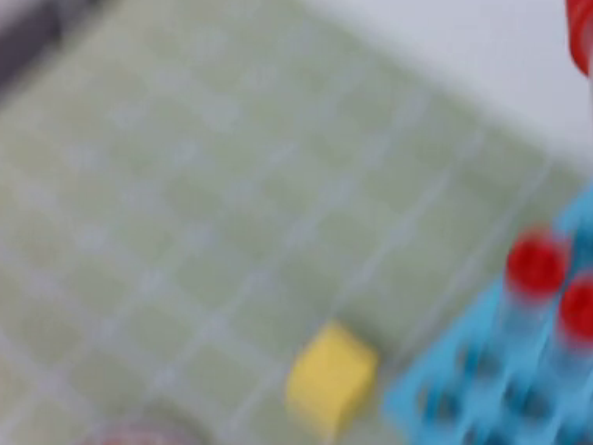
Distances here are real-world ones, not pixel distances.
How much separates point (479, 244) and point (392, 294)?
0.212 ft

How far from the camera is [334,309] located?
54.5 centimetres

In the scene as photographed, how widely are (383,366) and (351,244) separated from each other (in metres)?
0.08

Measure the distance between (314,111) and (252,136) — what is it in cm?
4.5

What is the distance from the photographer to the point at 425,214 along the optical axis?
579 mm

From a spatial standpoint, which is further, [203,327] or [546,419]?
[203,327]

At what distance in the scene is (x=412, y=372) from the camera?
49.3 cm

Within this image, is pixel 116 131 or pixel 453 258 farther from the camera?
pixel 116 131

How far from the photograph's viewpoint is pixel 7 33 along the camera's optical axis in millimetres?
703

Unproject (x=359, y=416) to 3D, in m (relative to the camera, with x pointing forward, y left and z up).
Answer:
(0.509, -0.034, -0.106)

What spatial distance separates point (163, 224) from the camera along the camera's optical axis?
1.893ft

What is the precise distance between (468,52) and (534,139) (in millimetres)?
71

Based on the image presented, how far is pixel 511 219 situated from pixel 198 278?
19.4 centimetres

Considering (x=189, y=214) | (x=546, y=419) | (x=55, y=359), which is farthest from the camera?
(x=189, y=214)

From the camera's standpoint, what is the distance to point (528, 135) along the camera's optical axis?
0.61 meters

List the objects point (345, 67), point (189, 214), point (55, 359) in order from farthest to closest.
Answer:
point (345, 67) → point (189, 214) → point (55, 359)

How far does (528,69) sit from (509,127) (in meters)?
0.04

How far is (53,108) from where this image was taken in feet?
2.05

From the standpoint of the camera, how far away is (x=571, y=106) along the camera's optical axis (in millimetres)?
583

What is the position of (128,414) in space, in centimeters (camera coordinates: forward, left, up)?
(51.1, 9.0, -10.4)

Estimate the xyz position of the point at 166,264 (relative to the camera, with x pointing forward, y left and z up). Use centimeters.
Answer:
(56.2, 7.7, -2.5)

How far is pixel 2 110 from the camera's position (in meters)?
0.63

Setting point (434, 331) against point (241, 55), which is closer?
point (434, 331)
